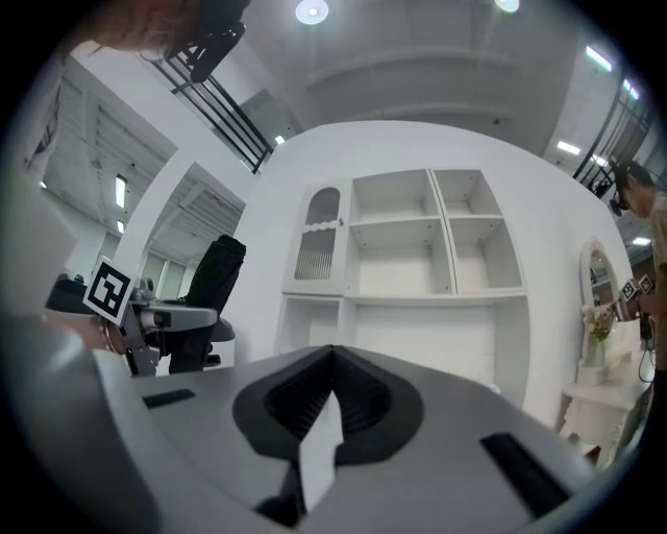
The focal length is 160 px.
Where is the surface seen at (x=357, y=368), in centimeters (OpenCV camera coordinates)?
(1.2, 5.6, 7.8)

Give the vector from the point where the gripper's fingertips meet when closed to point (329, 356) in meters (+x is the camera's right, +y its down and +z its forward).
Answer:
(0.002, 0.007, -0.008)

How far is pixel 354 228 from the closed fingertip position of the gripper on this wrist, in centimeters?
64.9

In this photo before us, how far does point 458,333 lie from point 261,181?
96.83 inches

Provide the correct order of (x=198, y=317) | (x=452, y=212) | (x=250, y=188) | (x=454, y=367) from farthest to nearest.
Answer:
(x=250, y=188), (x=452, y=212), (x=454, y=367), (x=198, y=317)

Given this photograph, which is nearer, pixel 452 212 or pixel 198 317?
pixel 198 317

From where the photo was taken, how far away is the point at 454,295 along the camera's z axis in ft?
1.47

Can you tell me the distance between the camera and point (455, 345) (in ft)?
1.86

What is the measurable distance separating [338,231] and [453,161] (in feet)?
3.66

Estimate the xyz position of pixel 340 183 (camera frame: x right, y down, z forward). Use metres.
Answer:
(0.020, -0.468, 0.805)

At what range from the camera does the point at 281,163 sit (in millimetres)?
1807

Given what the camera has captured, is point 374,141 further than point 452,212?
Yes

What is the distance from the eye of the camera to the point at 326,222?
731mm

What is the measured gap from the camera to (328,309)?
855mm

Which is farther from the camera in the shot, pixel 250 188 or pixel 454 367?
pixel 250 188

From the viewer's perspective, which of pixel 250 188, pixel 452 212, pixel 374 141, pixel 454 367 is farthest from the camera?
pixel 250 188

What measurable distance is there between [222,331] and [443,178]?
147.1 centimetres

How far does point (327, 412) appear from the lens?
1.479ft

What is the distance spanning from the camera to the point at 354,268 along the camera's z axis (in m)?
0.74

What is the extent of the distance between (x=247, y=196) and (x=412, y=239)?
6.517 feet

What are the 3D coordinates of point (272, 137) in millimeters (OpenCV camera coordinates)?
(-1669, -3407, 3234)

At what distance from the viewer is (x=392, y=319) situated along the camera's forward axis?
71.4cm

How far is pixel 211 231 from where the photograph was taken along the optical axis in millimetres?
2867

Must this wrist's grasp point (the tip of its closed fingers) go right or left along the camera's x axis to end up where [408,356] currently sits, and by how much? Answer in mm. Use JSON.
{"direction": "right", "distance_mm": 334}

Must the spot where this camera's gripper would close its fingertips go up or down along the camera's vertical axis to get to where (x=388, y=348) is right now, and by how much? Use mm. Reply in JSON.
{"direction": "down", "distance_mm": 329}

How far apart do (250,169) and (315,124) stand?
2702mm

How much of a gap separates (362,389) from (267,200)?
1.82m
